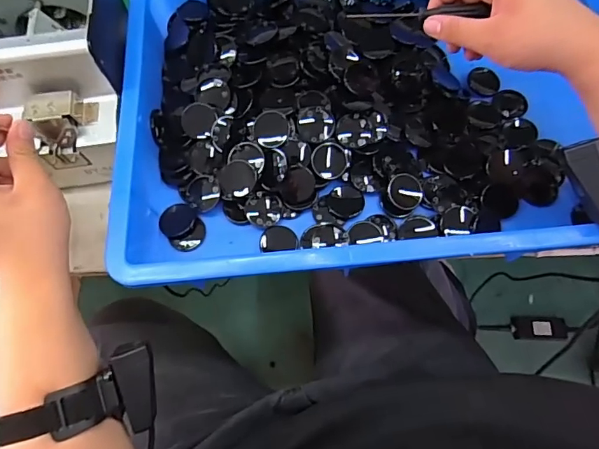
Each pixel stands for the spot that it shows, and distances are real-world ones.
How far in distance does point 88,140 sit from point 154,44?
15.1 centimetres

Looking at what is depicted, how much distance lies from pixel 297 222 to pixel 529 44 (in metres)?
0.260

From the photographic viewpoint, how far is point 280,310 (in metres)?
1.144

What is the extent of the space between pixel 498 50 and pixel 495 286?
981mm

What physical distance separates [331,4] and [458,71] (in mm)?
169

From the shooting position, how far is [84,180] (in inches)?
19.29

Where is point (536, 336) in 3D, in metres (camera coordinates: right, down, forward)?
(0.583, 0.272, 1.132)

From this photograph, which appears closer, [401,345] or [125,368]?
[125,368]

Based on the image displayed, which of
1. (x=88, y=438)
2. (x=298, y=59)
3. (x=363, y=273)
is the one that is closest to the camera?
(x=88, y=438)

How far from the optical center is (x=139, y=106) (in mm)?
460

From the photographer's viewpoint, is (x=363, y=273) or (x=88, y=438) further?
(x=363, y=273)

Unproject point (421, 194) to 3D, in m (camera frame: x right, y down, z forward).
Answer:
(0.124, -0.031, 0.464)

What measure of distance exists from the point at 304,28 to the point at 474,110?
0.698ft

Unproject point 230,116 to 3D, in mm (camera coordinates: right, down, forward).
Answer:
(-74, -117, 491)

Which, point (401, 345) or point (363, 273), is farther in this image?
point (363, 273)

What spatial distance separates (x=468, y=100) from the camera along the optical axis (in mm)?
512

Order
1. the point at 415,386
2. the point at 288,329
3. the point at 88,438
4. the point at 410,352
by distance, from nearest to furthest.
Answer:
the point at 88,438 < the point at 415,386 < the point at 410,352 < the point at 288,329

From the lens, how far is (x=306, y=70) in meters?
0.489

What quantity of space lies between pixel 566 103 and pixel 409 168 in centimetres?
17.8

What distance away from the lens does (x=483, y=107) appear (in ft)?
1.686

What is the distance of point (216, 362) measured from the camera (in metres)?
0.648

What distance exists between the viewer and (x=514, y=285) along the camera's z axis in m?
1.205

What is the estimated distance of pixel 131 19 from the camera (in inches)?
19.41
